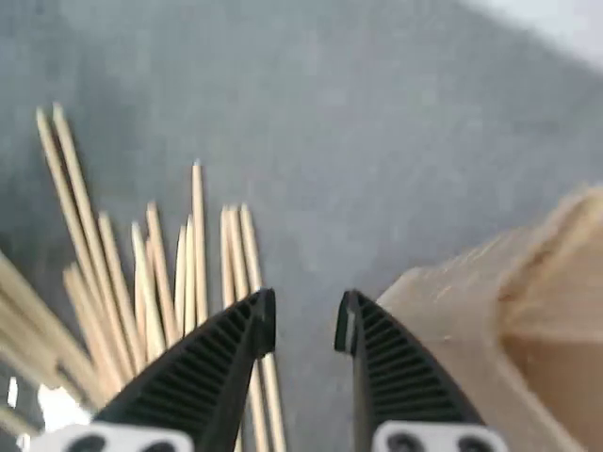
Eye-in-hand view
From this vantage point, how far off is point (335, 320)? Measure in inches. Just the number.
10.8

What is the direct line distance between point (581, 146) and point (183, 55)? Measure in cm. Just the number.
31.0

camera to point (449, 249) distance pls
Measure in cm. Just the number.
29.5

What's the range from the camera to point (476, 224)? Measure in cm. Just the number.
30.2

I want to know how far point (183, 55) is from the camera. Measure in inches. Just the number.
12.1

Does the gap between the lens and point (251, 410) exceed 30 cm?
No.

